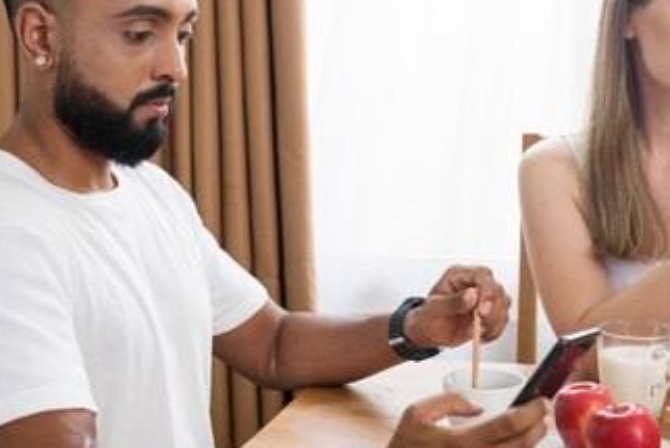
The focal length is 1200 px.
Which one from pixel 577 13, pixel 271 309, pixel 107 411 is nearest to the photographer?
pixel 107 411

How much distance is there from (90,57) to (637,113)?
99 cm

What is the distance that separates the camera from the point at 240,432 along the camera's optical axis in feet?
8.30

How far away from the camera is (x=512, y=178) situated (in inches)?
94.7

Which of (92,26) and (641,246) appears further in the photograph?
(641,246)

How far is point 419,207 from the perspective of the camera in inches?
97.5

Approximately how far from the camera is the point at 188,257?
156 centimetres

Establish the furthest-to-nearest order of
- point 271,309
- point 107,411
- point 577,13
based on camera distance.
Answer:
1. point 577,13
2. point 271,309
3. point 107,411

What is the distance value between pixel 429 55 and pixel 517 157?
27 cm

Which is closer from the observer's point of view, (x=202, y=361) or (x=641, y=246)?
(x=202, y=361)

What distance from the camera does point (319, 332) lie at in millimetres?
1608

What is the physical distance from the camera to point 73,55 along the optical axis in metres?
1.38

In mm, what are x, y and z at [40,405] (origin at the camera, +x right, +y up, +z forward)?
(-266, -164, 1128)

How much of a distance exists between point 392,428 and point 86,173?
0.46 metres

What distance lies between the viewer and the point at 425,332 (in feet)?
4.96

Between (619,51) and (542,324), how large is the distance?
0.71 metres

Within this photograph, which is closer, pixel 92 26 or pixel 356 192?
pixel 92 26

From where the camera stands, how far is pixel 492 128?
7.81 ft

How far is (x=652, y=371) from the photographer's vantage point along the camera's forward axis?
1335 millimetres

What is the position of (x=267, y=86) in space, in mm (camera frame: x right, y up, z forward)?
(-134, 275, 2427)

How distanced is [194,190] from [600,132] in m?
0.91

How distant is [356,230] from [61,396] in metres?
1.39

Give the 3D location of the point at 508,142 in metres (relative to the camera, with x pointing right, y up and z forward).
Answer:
(0.35, 0.16, 2.39)
